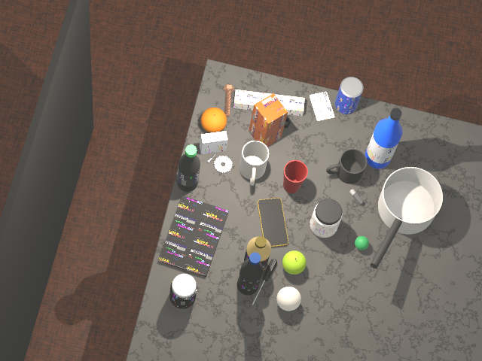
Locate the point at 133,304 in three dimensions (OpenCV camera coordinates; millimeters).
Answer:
(-349, 403, 4738)

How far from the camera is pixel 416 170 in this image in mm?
4105

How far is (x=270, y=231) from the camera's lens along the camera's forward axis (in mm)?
4083

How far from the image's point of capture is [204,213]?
4080mm

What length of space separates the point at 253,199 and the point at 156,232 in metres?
0.79

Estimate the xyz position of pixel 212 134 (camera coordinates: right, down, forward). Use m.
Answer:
(-0.079, -0.130, 4.100)

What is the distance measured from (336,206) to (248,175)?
28.0 cm

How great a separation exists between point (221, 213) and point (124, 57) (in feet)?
3.83

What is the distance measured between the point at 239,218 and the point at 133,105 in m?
1.04

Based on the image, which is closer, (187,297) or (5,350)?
(187,297)

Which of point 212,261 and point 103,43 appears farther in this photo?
point 103,43

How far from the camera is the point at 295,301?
395.8 centimetres

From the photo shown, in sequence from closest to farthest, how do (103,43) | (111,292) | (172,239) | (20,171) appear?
1. (20,171)
2. (172,239)
3. (111,292)
4. (103,43)

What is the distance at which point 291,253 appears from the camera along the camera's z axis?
4012 millimetres

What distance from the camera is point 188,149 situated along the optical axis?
3915mm

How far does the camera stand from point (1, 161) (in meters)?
4.89

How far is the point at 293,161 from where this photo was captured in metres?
4.06

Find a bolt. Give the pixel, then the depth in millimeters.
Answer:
[228,98], 4215 millimeters
